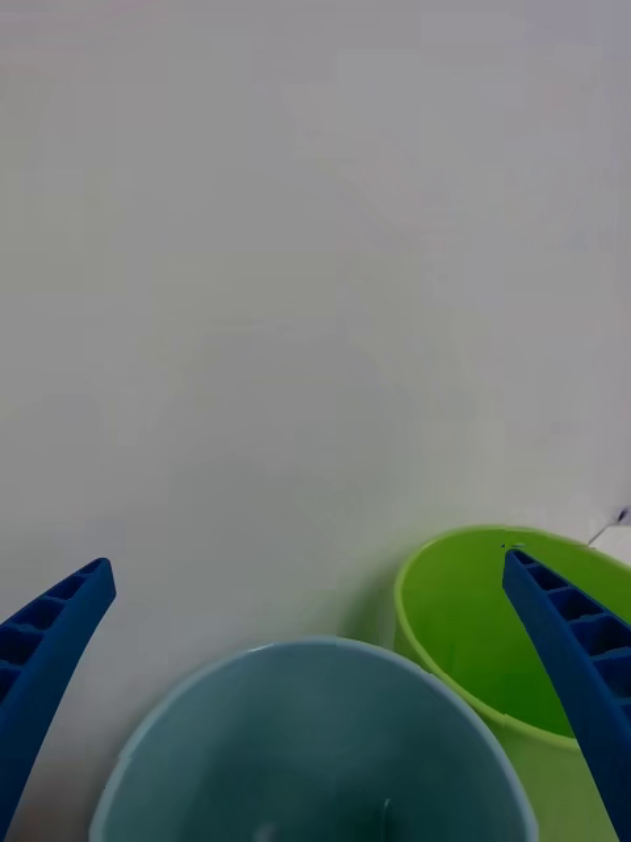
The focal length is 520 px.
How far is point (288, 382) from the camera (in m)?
0.236
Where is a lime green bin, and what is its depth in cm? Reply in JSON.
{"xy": [460, 620], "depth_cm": 37.3}
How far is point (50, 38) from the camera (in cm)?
14.1
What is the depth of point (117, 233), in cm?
16.7
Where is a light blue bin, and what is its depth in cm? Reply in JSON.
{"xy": [301, 738], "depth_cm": 28.0}
